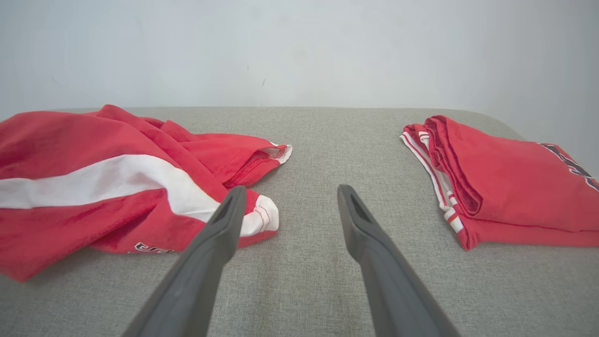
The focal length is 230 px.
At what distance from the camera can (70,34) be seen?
0.513 m

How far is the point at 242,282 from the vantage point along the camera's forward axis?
0.571 ft

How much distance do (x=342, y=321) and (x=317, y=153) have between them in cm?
18.9

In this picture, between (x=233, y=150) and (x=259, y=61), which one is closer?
(x=233, y=150)

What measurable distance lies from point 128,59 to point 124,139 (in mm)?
530

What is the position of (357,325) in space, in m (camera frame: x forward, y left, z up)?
(0.155, -0.040, -0.096)

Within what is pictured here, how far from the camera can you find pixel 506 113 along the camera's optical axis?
0.558 metres

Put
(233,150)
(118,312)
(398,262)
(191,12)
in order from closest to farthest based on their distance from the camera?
(398,262), (118,312), (233,150), (191,12)

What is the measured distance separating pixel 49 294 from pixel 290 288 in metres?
0.194

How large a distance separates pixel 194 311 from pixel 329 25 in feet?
1.860

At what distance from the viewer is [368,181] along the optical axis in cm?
24.9

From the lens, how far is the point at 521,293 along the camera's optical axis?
164mm

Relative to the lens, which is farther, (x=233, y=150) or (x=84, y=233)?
(x=233, y=150)

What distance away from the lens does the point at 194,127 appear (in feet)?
1.145

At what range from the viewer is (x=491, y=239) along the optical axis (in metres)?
0.184

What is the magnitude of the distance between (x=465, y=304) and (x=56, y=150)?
0.347 meters

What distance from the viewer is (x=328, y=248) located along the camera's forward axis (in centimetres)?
19.2

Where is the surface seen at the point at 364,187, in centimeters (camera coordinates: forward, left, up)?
(24.2, -6.9, -0.2)

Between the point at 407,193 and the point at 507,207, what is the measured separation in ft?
0.267

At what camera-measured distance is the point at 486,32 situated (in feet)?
1.503

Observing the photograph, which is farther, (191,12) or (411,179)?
(191,12)

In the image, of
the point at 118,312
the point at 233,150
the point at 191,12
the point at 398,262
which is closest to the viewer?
the point at 398,262

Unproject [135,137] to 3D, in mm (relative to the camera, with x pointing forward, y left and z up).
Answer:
(187, 137, 40)
